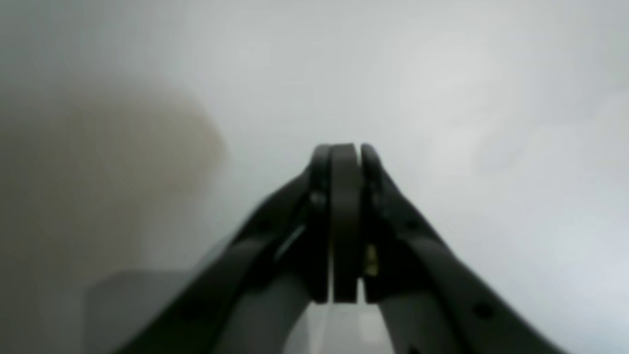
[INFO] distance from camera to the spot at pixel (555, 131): 15.3 cm
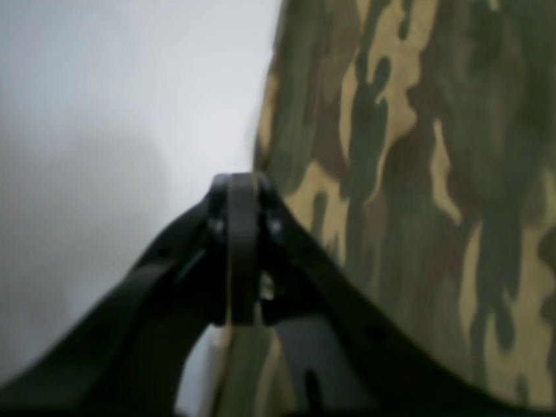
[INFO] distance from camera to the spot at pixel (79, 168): 17.0 cm
